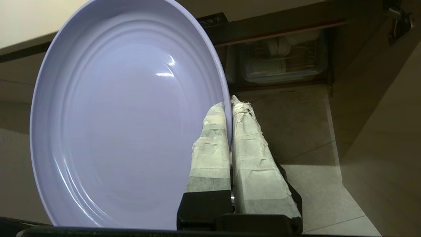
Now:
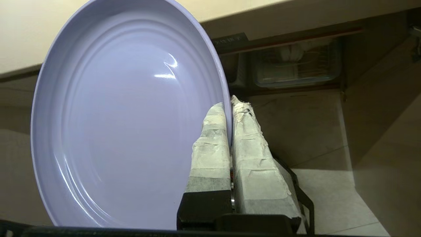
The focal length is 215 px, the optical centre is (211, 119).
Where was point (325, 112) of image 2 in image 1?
[313, 108]
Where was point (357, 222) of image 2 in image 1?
[344, 216]
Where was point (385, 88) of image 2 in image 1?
[366, 76]
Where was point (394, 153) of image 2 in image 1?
[376, 140]
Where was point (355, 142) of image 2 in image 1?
[342, 136]
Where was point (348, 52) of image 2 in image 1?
[334, 46]
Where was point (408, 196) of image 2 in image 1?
[388, 182]
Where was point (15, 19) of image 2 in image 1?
out of view
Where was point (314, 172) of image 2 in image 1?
[303, 168]
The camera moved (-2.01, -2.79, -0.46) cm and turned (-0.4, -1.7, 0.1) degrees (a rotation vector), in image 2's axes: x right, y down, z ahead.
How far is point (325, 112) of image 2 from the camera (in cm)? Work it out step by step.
Same point in image 1: (313, 108)
Lens distortion: small
Without the rotation = (313, 108) rotated by (0.4, 1.7, -0.1) degrees = (321, 106)
Parallax in y = 106 − 112 = -6 px, too small to triangulate
Depth by eye ≈ 97.2 cm
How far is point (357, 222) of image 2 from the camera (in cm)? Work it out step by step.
Same point in image 1: (344, 216)
Lens distortion: small
Without the rotation = (344, 216) rotated by (0.4, 1.7, -0.1) degrees = (353, 216)
Parallax in y = 216 − 222 = -6 px, too small to triangulate
Depth by eye ≈ 92.1 cm
